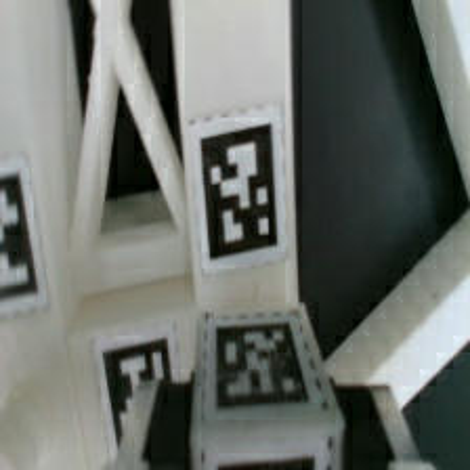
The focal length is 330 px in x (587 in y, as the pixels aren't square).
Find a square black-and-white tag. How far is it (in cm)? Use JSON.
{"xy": [238, 175], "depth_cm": 9.1}
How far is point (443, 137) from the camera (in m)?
0.19
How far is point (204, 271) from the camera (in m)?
0.10
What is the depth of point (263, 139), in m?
0.09
